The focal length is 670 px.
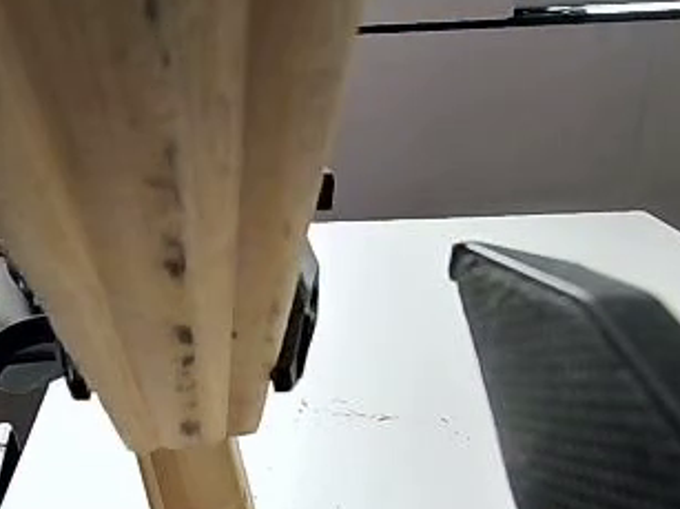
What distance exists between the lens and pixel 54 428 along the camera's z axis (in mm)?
533

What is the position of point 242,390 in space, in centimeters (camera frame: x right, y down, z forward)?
(-1.6, 2.2, 11.0)

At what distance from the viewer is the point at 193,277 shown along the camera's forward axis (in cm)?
8.3

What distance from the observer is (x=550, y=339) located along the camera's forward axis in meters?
0.079

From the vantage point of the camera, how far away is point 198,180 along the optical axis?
70 mm

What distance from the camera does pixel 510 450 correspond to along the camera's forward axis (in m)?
0.094

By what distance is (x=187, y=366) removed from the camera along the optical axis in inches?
3.88

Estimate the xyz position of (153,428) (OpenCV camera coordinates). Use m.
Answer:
(-0.032, 0.030, 0.113)

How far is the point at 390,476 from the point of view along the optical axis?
0.505 m

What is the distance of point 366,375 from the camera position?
0.613 meters

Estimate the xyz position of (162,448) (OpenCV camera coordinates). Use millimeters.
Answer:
(-32, 35, 121)

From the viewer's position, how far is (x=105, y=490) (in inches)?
18.69
